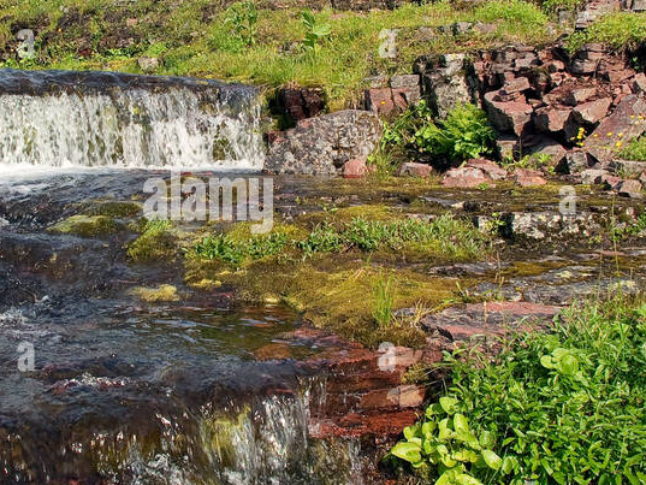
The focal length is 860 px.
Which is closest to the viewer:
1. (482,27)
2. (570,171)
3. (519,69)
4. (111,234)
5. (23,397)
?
(23,397)

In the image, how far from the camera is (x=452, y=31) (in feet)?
58.0

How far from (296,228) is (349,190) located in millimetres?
3406

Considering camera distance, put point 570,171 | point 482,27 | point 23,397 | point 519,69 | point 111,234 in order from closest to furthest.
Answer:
point 23,397
point 111,234
point 570,171
point 519,69
point 482,27

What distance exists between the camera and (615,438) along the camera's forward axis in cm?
466

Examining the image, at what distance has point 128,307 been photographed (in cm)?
644

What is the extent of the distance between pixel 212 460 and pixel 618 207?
262 inches

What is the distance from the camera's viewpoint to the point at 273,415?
15.8ft

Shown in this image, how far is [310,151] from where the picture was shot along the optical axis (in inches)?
558

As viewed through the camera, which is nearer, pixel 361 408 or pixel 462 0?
pixel 361 408

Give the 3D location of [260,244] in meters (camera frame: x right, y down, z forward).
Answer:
(-0.59, 0.02, 7.86)

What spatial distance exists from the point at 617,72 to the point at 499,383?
35.8 feet

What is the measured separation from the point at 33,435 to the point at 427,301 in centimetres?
320

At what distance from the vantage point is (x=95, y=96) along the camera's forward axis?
528 inches

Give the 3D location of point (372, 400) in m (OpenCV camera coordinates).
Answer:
(0.27, 0.92, 5.08)

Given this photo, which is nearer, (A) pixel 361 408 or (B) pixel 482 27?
(A) pixel 361 408

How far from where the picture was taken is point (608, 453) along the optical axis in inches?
181

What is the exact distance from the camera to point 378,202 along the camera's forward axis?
10561 mm

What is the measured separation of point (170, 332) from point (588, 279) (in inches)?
136

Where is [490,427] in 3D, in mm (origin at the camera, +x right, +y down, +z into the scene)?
(886, 1006, 4784)

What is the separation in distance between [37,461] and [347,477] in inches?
66.5

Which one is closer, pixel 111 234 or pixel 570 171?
pixel 111 234

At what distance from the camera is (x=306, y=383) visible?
5.08 m
